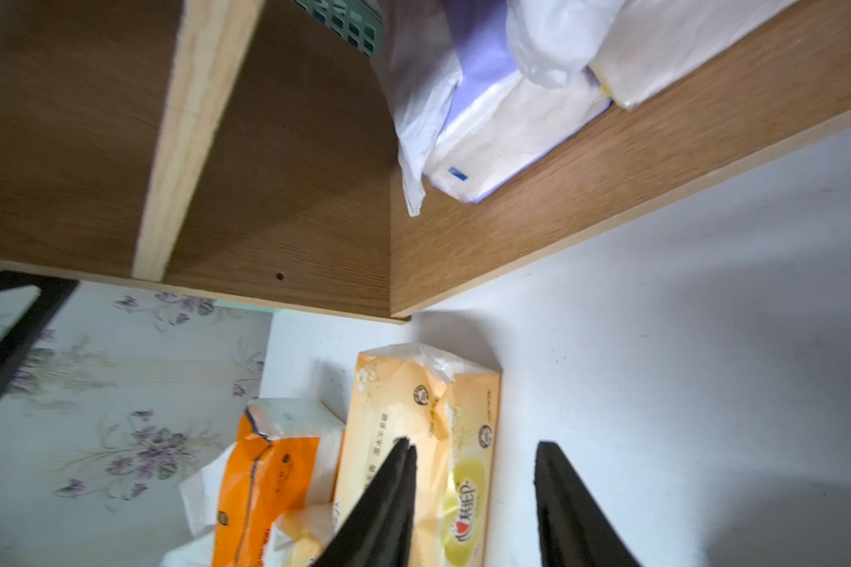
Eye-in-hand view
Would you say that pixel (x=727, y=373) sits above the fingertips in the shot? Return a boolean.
true
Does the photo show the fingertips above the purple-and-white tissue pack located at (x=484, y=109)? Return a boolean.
false
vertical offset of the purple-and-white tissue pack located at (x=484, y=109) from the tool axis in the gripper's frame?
up by 8.4 cm
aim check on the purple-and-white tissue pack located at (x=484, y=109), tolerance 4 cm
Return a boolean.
false
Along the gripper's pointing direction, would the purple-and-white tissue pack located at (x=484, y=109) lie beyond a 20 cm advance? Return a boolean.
false
